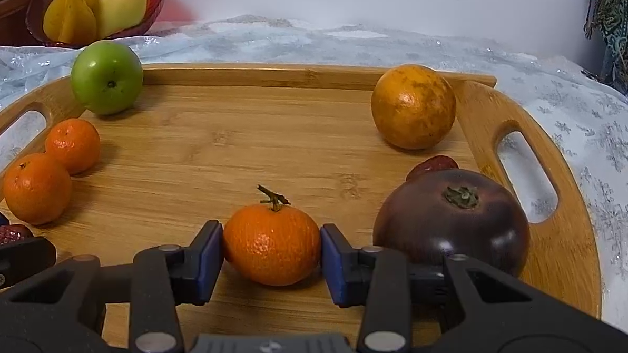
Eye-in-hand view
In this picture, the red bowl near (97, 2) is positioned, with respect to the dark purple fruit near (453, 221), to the left.
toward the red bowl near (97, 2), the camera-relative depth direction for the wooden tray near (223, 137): farther
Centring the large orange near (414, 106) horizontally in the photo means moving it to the left.
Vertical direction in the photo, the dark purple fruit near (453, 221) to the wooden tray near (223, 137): up.
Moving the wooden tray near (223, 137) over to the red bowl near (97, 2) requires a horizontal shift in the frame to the left.
